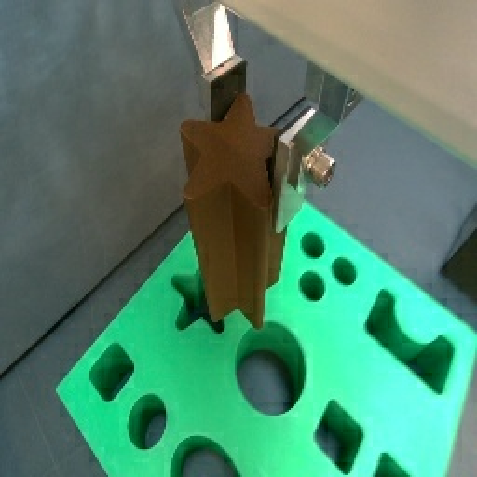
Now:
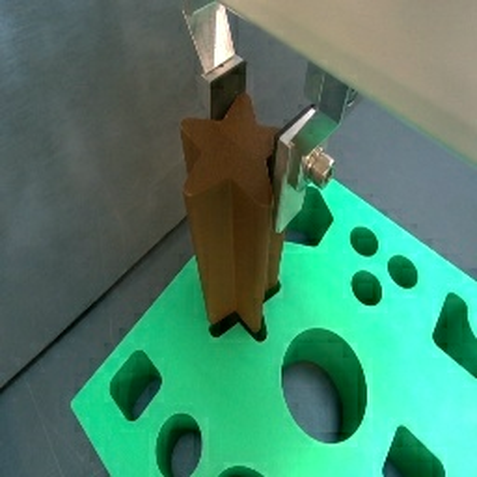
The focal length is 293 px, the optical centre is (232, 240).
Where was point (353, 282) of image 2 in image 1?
[300, 281]
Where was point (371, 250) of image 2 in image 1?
[318, 253]
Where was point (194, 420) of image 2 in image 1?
[161, 400]
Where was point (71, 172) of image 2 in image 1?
[55, 187]
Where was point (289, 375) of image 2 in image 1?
[249, 362]
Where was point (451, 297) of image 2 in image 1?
[383, 292]
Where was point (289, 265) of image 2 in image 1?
hidden
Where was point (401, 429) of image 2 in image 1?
[332, 402]
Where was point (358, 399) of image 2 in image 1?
[302, 380]
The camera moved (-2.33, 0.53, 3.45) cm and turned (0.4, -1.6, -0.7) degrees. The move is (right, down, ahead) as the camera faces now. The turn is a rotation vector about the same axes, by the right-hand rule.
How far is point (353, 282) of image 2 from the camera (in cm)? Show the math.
Same point in image 1: (300, 281)
Lens distortion: small, but non-square pixels can throw off triangulation
Depth: about 22.0 cm
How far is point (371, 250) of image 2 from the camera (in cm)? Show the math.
Same point in image 1: (318, 253)
Lens distortion: small
Corrected for the turn = (318, 253) rotated by (-0.4, 1.6, 0.7) degrees = (327, 256)
Disparity in x = 327 - 371 = -44 px
Pixels from centre = 327 - 232 = 95 px
Depth = (focal length * move right - pixels from centre * move ahead) / disparity = (293 * (-2.33) - 95 * 3.45) / (-44) = (-682.69 - 327.75) / (-44) = -1010.44 / (-44) = 23.0 cm
